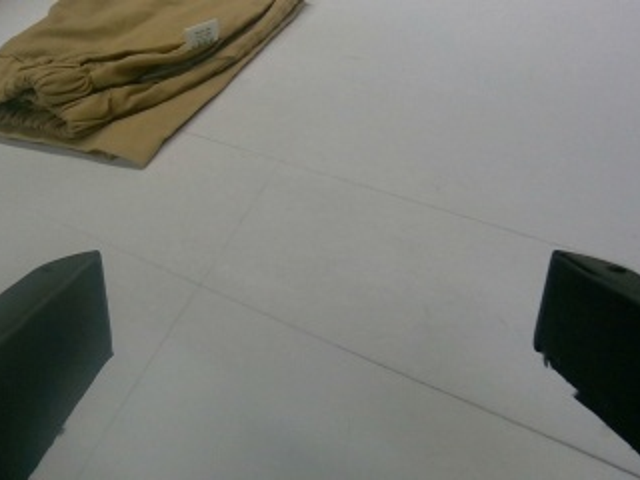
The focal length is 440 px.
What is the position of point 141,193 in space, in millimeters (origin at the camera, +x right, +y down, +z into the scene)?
(-108, -28, 254)

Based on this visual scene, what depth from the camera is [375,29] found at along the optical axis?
1.102ft

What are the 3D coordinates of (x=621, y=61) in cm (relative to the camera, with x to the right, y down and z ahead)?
(19.9, -11.9, 30.7)

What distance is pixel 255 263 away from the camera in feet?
0.741

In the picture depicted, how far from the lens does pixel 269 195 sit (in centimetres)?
25.1

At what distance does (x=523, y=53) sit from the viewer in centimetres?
31.5

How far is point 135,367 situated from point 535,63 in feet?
1.032

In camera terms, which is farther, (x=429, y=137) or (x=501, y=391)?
(x=429, y=137)

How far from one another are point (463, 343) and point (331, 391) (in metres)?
0.063

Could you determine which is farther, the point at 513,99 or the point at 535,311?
the point at 513,99

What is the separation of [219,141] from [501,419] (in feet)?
0.707

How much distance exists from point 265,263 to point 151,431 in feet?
0.309

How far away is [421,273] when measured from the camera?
221 mm

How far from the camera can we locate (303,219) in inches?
9.48

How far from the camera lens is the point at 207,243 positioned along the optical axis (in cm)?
23.3

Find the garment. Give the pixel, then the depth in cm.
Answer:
(119, 69), 26.9 cm

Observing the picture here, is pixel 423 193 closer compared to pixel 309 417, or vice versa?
pixel 309 417

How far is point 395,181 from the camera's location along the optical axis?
0.834ft
